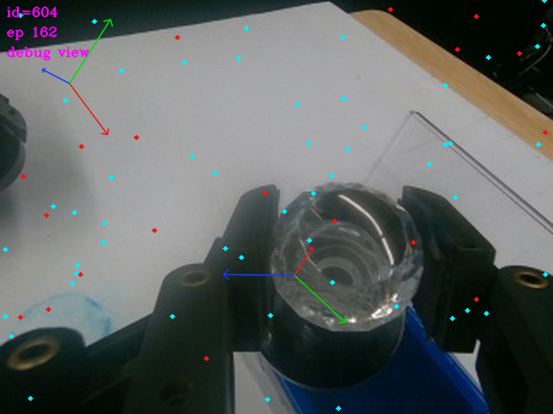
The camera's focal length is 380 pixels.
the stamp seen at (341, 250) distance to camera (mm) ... 86
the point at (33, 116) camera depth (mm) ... 315
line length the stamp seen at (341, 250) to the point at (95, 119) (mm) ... 292
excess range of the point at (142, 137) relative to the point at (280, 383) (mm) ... 126
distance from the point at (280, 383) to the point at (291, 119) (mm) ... 223
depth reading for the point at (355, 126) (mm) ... 332
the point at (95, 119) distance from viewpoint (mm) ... 316
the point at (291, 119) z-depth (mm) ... 333
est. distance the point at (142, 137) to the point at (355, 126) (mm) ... 179
